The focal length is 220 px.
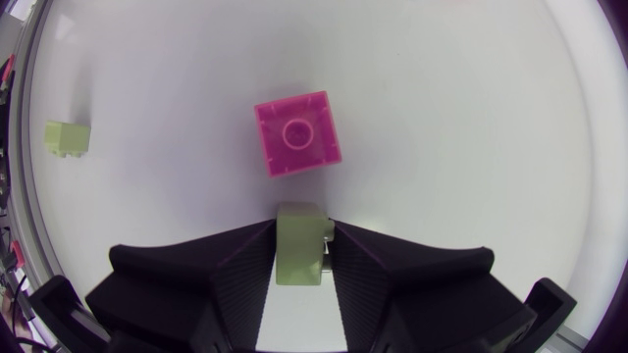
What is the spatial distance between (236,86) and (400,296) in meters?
0.118

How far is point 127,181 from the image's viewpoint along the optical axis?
0.109m

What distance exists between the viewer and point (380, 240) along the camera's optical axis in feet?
0.218

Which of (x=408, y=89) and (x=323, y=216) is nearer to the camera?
(x=323, y=216)

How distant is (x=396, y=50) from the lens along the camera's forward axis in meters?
0.118

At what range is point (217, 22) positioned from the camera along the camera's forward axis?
4.34 inches

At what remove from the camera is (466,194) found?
12.4 centimetres

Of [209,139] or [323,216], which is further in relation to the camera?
[209,139]

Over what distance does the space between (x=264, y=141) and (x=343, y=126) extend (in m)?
0.045

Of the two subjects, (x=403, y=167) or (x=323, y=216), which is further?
(x=403, y=167)

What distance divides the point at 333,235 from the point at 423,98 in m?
0.098

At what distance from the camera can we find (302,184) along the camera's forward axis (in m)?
0.116

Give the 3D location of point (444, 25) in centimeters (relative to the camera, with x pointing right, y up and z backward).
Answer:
(10.6, 10.6, -12.0)

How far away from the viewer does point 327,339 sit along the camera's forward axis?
0.121 meters

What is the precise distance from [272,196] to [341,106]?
61mm

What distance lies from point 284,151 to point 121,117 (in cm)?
11.6

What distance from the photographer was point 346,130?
117 millimetres

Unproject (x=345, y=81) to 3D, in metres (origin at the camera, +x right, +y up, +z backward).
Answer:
(0.023, 0.046, -0.116)

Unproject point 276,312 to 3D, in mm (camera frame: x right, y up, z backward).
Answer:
(-18, -92, -118)

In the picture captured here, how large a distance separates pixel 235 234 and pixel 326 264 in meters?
0.047

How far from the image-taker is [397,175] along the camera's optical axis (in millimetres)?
120
